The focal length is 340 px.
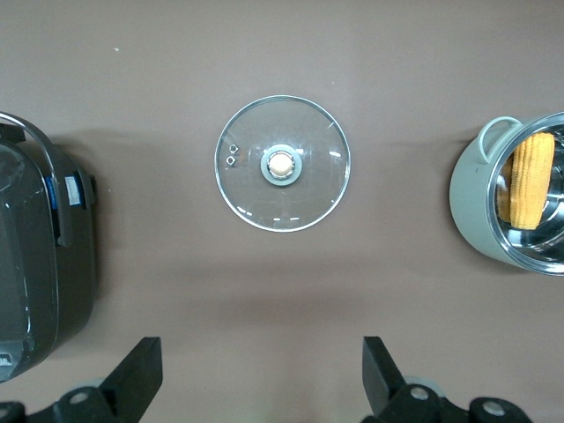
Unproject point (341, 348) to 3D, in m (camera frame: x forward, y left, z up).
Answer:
(0.648, -0.108, -0.254)

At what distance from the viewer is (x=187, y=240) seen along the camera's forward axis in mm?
627

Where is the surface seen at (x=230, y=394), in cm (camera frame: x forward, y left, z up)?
(65.9, 10.6, -34.8)

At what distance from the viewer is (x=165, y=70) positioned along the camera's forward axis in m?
0.593

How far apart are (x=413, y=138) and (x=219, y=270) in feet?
1.392

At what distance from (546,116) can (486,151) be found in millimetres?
83

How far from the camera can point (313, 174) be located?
0.613 m

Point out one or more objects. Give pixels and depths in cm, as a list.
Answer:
- corn (528, 181): 51.9 cm
- pot (476, 220): 52.6 cm

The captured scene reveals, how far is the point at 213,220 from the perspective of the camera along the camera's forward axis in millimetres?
623

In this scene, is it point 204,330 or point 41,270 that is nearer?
point 41,270

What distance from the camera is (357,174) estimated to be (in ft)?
2.012

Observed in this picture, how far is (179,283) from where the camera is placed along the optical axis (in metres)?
0.636

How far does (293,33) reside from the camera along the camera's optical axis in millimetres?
586

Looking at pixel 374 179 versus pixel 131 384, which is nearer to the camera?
pixel 131 384

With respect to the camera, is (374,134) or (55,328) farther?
(374,134)

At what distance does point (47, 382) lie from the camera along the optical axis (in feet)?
2.159

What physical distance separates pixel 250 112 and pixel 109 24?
0.285 meters

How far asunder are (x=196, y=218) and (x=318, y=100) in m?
0.305
